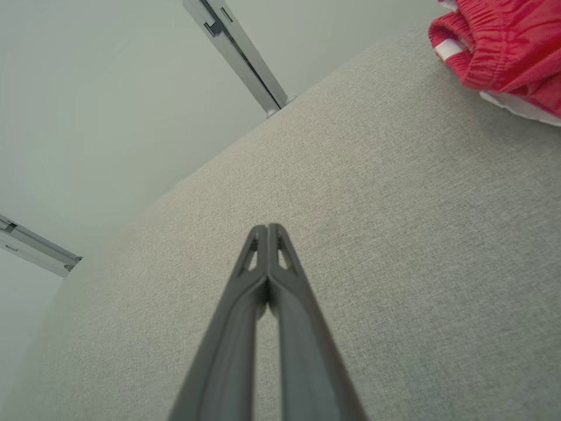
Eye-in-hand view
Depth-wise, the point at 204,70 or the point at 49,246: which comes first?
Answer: The point at 204,70.
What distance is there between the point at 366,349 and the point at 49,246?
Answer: 1313 mm.
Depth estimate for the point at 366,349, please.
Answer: 183 mm.
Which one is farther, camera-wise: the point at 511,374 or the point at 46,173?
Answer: The point at 46,173.
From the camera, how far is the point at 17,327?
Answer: 794 mm.
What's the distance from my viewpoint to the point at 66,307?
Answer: 484 mm.
